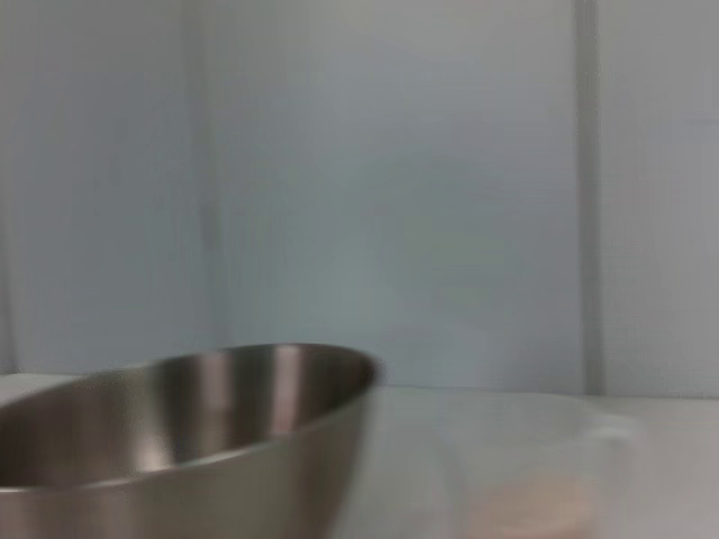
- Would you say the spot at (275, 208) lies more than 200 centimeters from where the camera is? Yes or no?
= No
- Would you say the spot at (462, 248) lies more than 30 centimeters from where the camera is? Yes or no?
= Yes
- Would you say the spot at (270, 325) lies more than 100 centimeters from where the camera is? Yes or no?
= No
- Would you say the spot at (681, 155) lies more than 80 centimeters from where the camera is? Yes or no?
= No
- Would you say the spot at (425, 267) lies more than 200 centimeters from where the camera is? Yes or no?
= No
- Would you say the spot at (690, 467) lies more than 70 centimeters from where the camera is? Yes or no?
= No
